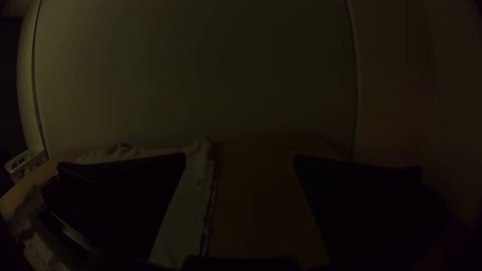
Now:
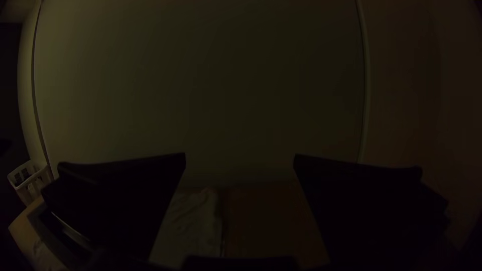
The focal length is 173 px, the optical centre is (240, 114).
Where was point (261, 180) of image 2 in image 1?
[257, 137]
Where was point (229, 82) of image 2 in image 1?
[222, 36]
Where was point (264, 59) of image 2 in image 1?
[253, 16]
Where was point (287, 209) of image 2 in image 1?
[286, 153]
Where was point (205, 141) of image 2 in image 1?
[199, 94]
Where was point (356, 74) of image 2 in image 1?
[342, 32]
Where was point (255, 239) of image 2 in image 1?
[251, 179]
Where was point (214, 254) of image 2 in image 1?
[204, 194]
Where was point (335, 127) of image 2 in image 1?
[328, 81]
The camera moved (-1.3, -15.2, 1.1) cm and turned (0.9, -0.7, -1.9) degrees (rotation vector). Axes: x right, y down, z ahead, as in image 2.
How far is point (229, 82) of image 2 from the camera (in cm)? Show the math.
In image 1: (222, 36)
Lens distortion: too large to triangulate
Estimated depth ≈ 51.7 cm
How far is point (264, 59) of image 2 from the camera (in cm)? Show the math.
In image 1: (253, 16)
Lens distortion: too large to triangulate
Estimated depth ≈ 50.6 cm
